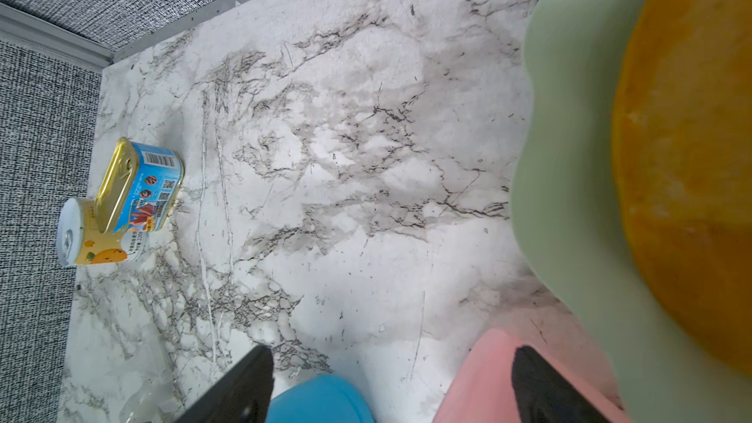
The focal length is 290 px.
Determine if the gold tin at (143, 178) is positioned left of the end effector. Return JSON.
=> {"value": true}
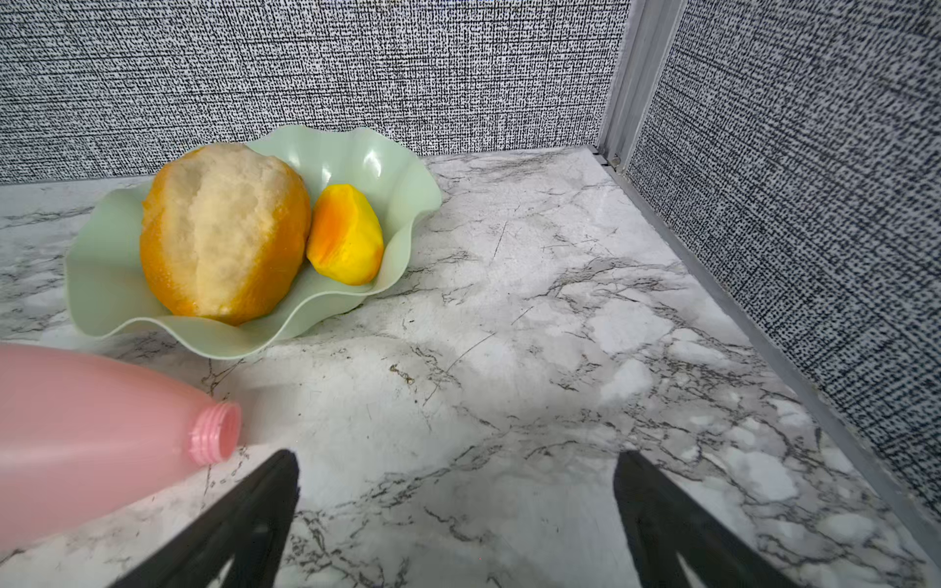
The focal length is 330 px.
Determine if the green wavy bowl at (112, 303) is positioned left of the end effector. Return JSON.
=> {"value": true}
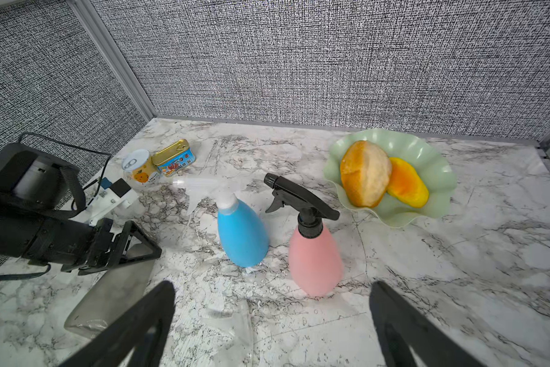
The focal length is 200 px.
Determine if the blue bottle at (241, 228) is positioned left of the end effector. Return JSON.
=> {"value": true}
